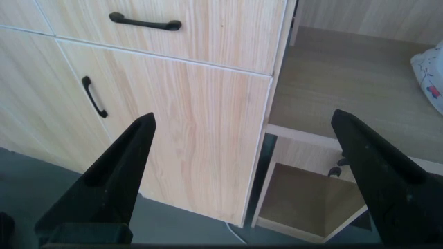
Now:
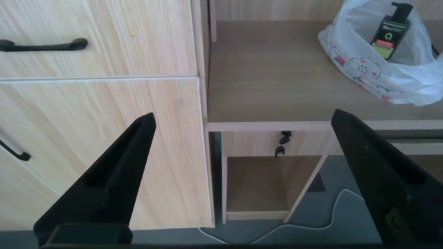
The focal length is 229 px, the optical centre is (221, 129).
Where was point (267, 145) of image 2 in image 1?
[322, 162]
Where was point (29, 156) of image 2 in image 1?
[106, 114]
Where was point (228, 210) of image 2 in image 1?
[260, 215]
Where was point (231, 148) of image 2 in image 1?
[283, 155]
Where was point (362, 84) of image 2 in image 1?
out of view
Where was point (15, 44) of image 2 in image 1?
[124, 17]
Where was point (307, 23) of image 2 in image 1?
[401, 44]
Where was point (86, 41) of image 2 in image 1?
[180, 23]
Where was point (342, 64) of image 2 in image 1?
[435, 96]
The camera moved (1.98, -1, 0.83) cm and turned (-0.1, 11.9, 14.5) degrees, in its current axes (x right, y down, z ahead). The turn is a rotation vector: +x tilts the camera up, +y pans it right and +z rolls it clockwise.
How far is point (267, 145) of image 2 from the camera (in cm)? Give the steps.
In image 1: (322, 162)
Lens distortion: small
With the camera's turn undone = (322, 162) rotated by (0.1, -11.9, -14.5) degrees = (274, 141)
Disparity in x = 274 - 267 = 7 px, too small to triangulate
Estimated depth ≈ 54.5 cm
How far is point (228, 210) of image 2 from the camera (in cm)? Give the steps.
In image 1: (260, 215)
Lens distortion: small
With the camera's turn undone = (260, 215) rotated by (0.1, -11.9, -14.5) degrees = (232, 206)
Disparity in x = 232 - 228 = 4 px, too small to triangulate
Estimated depth ≈ 92.4 cm
